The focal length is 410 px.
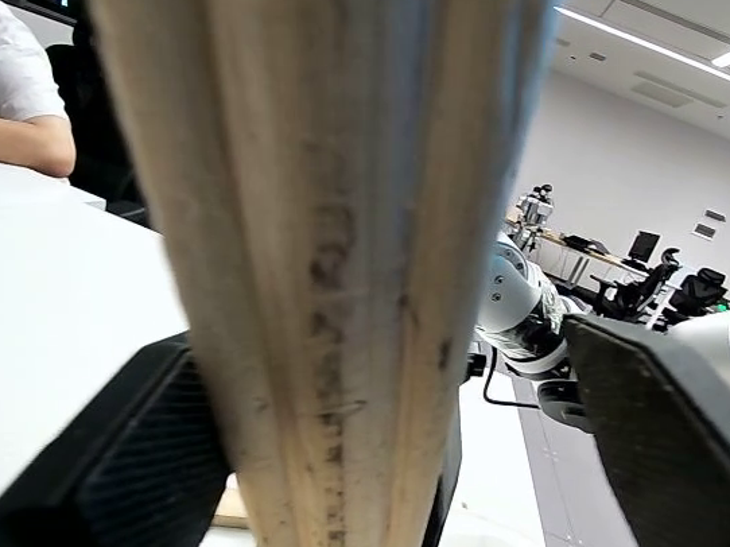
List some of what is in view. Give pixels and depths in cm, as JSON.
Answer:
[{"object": "leg", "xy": [353, 284], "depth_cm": 4.9}]

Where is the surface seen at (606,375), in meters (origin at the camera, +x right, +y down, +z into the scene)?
(0.044, 0.018, 0.069)

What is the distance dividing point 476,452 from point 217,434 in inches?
17.09

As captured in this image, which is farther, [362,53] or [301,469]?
[301,469]

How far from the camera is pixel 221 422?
0.067 metres

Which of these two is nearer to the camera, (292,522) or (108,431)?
(108,431)

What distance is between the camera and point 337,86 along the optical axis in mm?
37

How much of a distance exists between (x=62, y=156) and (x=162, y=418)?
0.969m

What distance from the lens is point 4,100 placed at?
0.833 meters

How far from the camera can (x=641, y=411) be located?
59mm

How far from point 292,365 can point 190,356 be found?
17 mm

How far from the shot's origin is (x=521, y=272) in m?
0.278

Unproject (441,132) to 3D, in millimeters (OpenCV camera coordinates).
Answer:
(8, -14, 40)

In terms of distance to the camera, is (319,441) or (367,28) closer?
(367,28)

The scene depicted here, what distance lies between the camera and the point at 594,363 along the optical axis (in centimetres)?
7.4

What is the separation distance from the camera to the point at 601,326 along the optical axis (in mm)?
73

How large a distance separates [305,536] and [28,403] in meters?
0.359

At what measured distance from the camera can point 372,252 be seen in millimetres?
45
